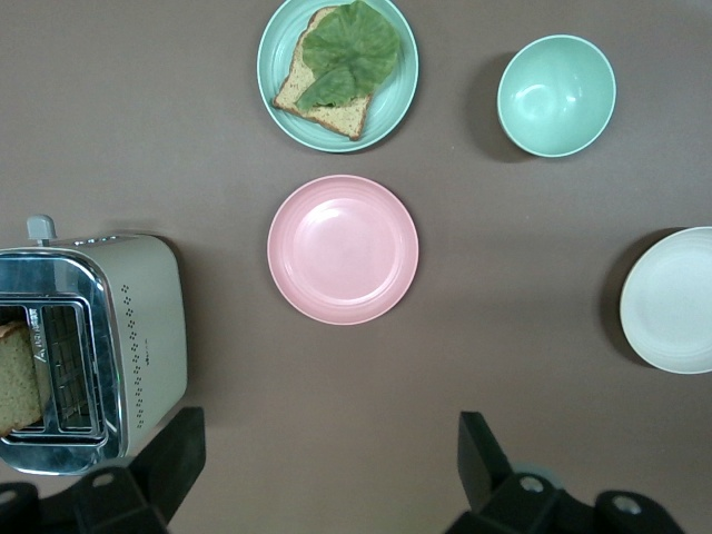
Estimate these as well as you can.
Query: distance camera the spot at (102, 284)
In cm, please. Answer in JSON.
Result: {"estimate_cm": 43.3}
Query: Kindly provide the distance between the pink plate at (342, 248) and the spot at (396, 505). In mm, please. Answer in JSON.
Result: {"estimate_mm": 399}
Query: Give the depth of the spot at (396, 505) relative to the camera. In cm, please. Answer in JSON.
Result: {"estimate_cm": 65.0}
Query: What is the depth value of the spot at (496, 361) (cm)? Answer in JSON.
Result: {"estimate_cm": 60.4}
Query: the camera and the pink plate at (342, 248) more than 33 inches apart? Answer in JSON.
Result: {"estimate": false}
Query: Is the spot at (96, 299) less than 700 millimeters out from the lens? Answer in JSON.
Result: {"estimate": true}
